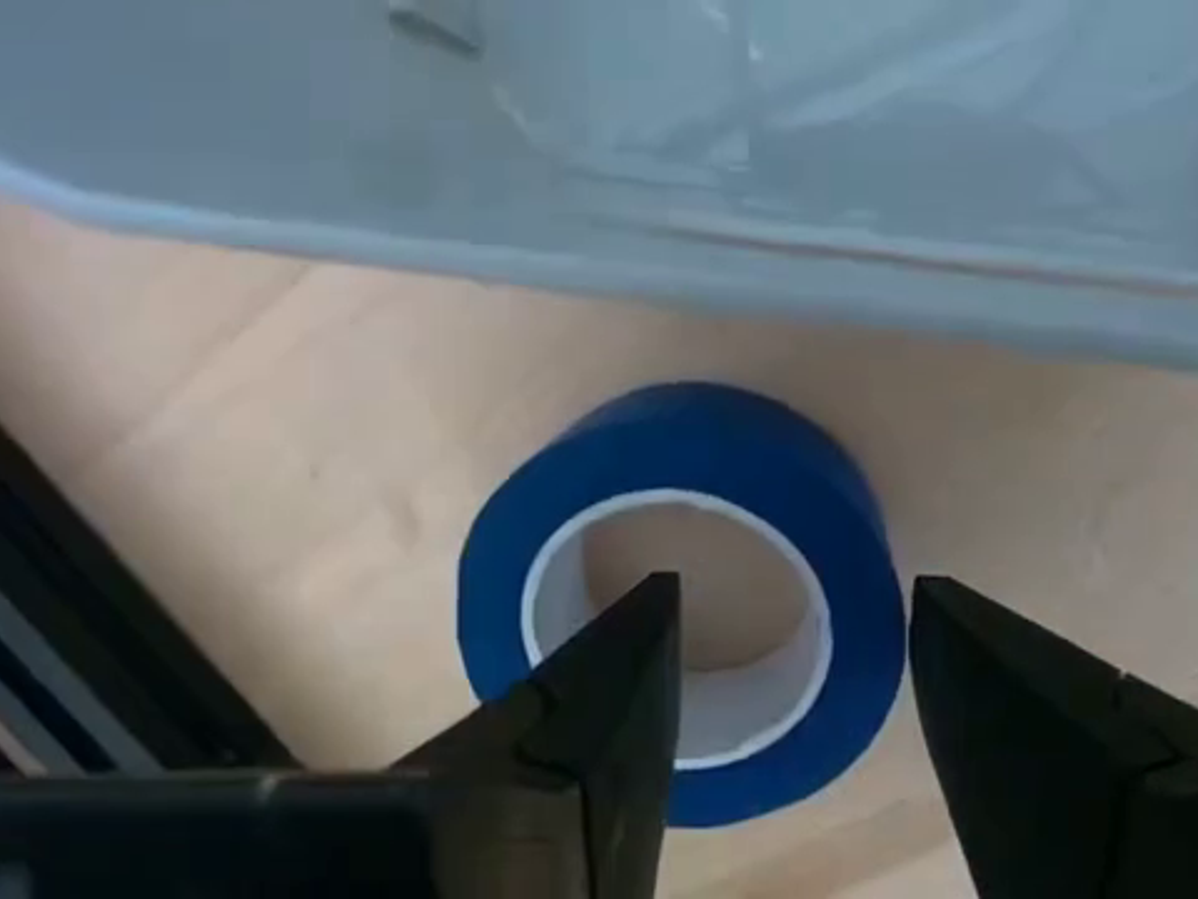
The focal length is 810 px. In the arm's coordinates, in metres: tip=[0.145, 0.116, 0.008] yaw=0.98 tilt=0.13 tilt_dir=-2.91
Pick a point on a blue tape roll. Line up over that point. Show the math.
Blue tape roll: at (662, 535)
Spot straight below the gripper: (789, 599)
Offset right in the picture ≈ -0.019 m
Offset up in the picture ≈ 0.004 m
Picture right, in the arm's axes = (cos(yaw), sin(yaw)) = (cos(0.98), sin(0.98)) = (0.557, 0.830)
Picture up, in the arm's axes = (-sin(yaw), cos(yaw)) = (-0.830, 0.557)
Move = offset right × picture right + offset up × picture up = -0.019 × (0.557, 0.830) + 0.004 × (-0.830, 0.557) = (-0.014, -0.014) m
Target = tip + move = (0.145, 0.116) + (-0.014, -0.014) = (0.131, 0.102) m
Length of the move = √((-0.014)² + (-0.014)²) = 0.01980 m
Lined up to begin with (within 0.02 m)? 0.01980 < 0.02, so yes
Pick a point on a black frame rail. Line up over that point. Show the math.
Black frame rail: at (11, 628)
Spot straight below the gripper: (789, 599)
Offset right in the picture ≈ -0.118 m
Offset up in the picture ≈ -0.009 m
Picture right, in the arm's axes = (cos(yaw), sin(yaw)) = (cos(0.98), sin(0.98)) = (0.557, 0.830)
Picture up, in the arm's axes = (-sin(yaw), cos(yaw)) = (-0.830, 0.557)
Move = offset right × picture right + offset up × picture up = -0.118 × (0.557, 0.830) + (-0.009) × (-0.830, 0.557) = (-0.058, -0.103) m
Target = tip + move = (0.145, 0.116) + (-0.058, -0.103) = (0.087, 0.013) m
Length of the move = √((-0.058)² + (-0.103)²) = 0.118 m
Lined up to begin with (within 0.02 m)? 0.118 ≥ 0.02, so no
